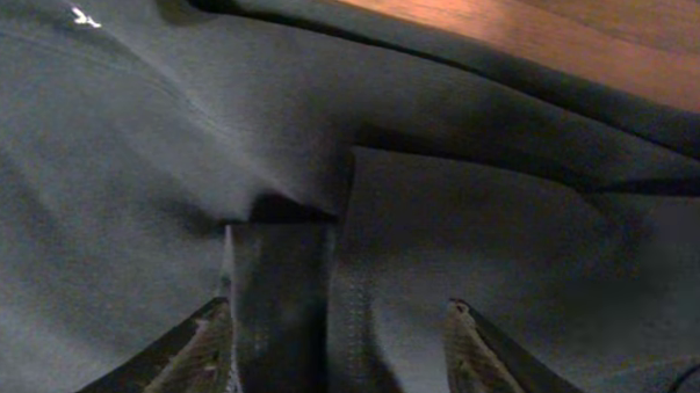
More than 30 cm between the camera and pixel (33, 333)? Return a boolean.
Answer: False
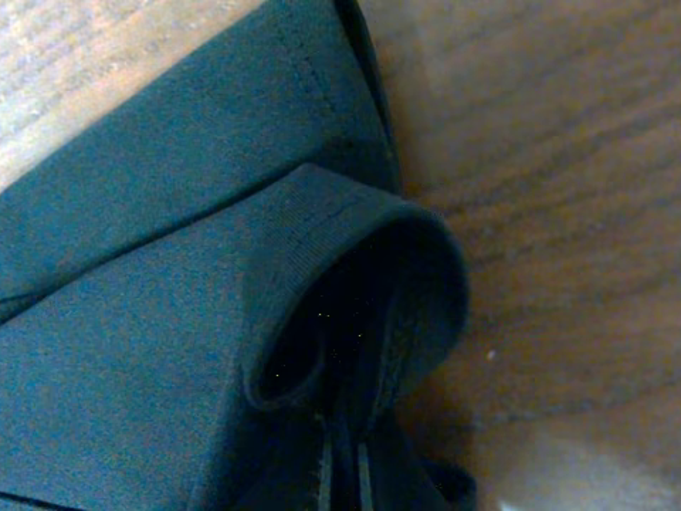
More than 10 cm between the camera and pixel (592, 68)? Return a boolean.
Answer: False
